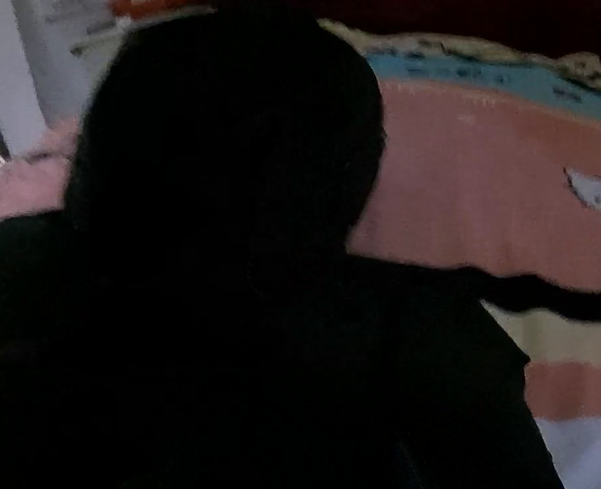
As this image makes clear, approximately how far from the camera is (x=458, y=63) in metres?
0.90

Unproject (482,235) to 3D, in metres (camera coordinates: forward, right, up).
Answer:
(0.339, 0.160, 0.014)

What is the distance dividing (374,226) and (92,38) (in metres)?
1.25

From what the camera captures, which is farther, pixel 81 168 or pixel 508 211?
pixel 508 211

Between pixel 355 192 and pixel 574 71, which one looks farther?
pixel 574 71

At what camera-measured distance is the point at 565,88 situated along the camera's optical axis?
2.666 feet

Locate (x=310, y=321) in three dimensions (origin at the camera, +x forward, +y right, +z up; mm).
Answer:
(221, 6, -42)

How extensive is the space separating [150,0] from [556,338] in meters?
1.48

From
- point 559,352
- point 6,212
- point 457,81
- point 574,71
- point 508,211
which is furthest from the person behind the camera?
point 574,71

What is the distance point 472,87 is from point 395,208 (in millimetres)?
550

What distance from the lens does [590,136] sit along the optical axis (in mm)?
584

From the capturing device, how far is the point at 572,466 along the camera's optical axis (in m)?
0.16

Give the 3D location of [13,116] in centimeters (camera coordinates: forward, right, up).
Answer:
(108.7, -93.2, 48.9)

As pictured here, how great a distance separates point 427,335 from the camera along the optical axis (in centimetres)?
21.0

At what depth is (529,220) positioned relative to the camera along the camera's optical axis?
0.36m

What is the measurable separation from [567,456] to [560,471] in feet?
0.04

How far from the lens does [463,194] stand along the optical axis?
399 mm

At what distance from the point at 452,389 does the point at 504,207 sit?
0.27 m

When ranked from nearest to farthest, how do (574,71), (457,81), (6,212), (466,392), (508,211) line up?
1. (466,392)
2. (508,211)
3. (6,212)
4. (457,81)
5. (574,71)

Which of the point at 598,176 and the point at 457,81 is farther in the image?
the point at 457,81

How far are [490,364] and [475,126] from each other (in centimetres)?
47.8

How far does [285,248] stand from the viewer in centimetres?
27.2

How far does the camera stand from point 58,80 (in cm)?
110.9
